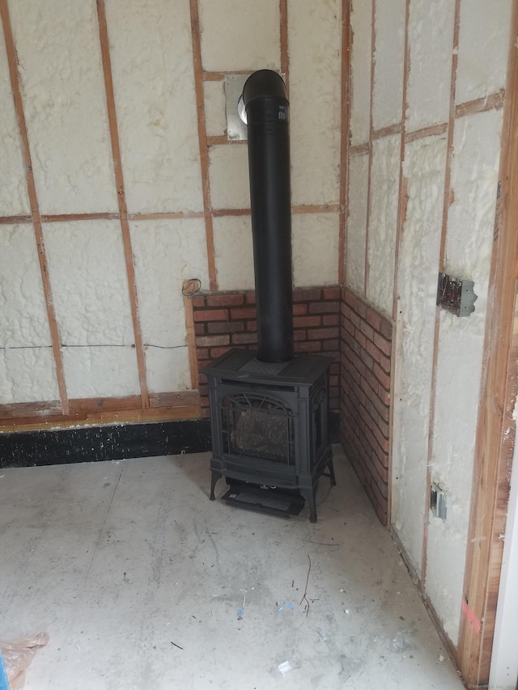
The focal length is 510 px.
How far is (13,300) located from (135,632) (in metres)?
2.18

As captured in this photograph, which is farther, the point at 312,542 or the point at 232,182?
the point at 232,182

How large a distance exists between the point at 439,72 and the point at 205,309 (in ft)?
6.52

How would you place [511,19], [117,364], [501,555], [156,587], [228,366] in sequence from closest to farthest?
[511,19] → [501,555] → [156,587] → [228,366] → [117,364]

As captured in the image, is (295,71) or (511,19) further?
(295,71)

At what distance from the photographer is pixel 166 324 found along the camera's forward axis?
343 centimetres

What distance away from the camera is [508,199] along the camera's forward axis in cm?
146

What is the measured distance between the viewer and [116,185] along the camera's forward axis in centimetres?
317

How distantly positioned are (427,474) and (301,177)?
1.97 m

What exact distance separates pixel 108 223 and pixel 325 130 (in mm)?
1469

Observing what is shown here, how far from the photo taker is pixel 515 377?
1.52m

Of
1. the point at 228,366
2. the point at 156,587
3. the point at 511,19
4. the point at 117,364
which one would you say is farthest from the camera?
the point at 117,364

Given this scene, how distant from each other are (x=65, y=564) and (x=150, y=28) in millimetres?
2964

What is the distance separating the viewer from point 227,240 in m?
3.30

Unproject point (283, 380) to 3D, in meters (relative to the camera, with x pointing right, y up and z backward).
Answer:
(0.13, -0.18, -2.65)

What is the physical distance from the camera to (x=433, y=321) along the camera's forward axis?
2.02m

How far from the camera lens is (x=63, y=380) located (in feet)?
11.4

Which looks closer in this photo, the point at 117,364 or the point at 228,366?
the point at 228,366

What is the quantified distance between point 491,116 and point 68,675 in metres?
2.45

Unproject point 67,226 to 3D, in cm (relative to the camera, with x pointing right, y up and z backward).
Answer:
(-120, 74, -322)

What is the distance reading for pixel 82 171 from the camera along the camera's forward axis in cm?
314

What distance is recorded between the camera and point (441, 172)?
1.88 metres

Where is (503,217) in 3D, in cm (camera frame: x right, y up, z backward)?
(71, 37, -149)
